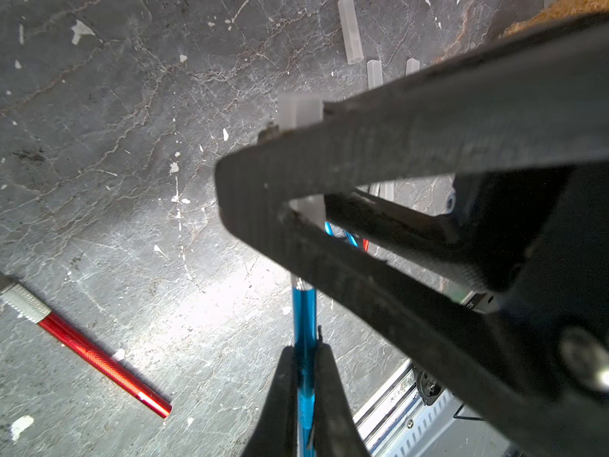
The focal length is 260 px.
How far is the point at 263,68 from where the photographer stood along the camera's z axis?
0.552ft

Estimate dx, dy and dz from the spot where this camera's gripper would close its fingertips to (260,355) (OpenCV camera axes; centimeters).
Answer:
(-3.6, 4.7, 11.0)

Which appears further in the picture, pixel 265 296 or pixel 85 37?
pixel 265 296

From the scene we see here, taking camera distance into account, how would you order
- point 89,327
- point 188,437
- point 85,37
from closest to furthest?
point 85,37 < point 89,327 < point 188,437

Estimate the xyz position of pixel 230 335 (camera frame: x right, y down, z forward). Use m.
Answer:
(-0.055, 0.073, 0.192)

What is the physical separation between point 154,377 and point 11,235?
109mm

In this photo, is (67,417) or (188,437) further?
(188,437)

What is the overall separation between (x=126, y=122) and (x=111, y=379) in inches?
5.52

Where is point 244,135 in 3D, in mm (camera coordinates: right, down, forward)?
(-40, -59, 170)

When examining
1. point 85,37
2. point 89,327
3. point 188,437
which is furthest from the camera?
point 188,437

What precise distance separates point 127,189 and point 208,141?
2.08 inches

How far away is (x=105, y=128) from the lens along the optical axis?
136 millimetres

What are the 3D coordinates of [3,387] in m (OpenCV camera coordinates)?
(-0.156, 0.077, 0.137)

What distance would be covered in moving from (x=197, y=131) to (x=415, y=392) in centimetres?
35.9

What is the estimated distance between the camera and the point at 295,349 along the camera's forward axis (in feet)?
0.29

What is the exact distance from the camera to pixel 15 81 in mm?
118

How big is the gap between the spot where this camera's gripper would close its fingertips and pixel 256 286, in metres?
0.10

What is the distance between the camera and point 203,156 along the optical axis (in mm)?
161

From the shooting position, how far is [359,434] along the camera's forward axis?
0.209ft

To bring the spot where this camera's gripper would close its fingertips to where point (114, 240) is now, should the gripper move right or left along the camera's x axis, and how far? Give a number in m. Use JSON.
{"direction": "left", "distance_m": 0.109}

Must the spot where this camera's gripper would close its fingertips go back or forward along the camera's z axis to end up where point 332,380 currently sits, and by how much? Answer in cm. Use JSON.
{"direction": "back", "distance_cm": 1.9}

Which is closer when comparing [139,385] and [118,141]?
[118,141]

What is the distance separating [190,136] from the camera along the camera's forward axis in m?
0.16

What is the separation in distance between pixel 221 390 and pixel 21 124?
0.627 ft

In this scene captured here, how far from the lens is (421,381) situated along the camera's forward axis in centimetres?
31.2

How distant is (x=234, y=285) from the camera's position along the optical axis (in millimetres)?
186

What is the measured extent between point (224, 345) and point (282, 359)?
0.403ft
